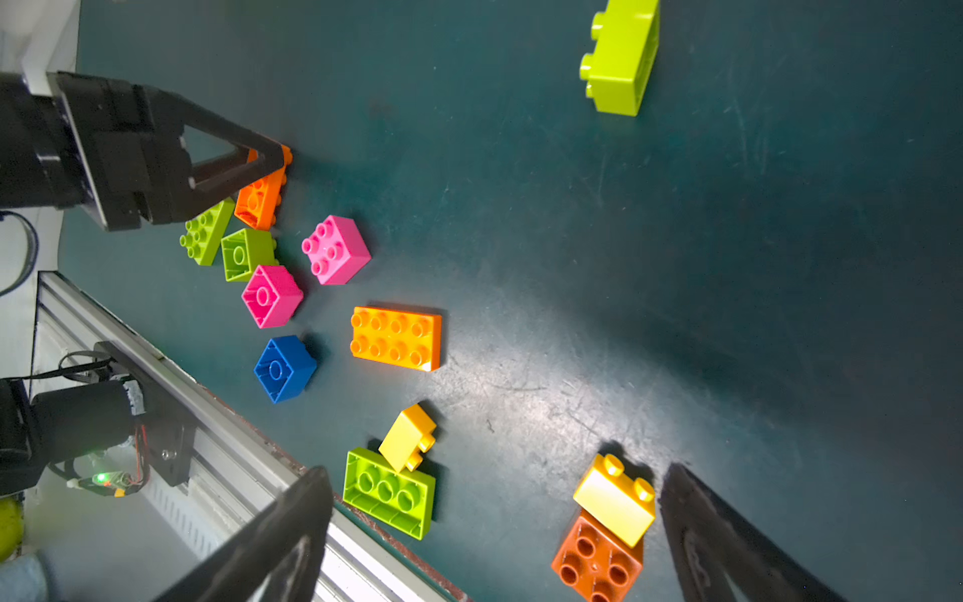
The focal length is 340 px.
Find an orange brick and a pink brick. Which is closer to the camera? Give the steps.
Orange brick: pixel (597, 565), depth ≈ 15.8 cm
Pink brick: pixel (336, 249), depth ≈ 21.9 cm
Compare the depths: 15.8 < 21.9
Answer: orange brick
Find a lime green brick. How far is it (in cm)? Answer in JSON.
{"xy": [389, 494], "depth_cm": 22.2}
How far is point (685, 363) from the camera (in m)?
0.159
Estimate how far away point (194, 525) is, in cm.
32.9
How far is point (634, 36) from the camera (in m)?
0.138
